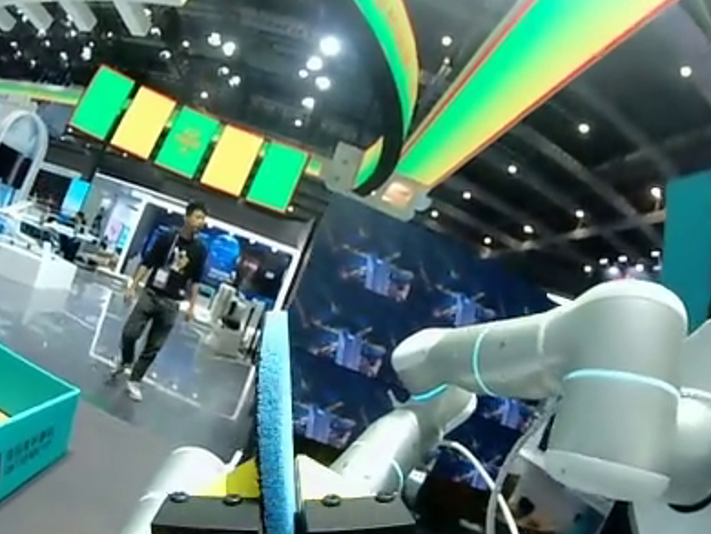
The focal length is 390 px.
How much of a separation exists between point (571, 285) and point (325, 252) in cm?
720.7

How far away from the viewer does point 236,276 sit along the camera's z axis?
6544 millimetres

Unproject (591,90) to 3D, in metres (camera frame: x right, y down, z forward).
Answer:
(3.278, -2.477, 4.142)

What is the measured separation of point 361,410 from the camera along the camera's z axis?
213.0 cm

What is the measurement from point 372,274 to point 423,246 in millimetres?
350

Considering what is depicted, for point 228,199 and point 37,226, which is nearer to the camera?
point 37,226

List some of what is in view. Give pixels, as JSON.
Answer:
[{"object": "insole", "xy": [276, 410]}]

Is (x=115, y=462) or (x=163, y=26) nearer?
(x=115, y=462)

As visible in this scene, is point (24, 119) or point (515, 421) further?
point (24, 119)

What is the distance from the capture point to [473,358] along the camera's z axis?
47.2 centimetres

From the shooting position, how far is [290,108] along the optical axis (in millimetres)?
6709

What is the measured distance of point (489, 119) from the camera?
4934 mm

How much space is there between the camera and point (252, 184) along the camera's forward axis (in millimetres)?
6988

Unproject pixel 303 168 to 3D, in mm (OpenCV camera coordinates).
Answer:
(-944, -1885, 7155)

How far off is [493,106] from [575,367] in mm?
5255

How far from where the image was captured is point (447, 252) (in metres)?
2.27

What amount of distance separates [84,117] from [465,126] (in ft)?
21.67

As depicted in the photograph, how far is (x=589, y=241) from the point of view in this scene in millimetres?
7023
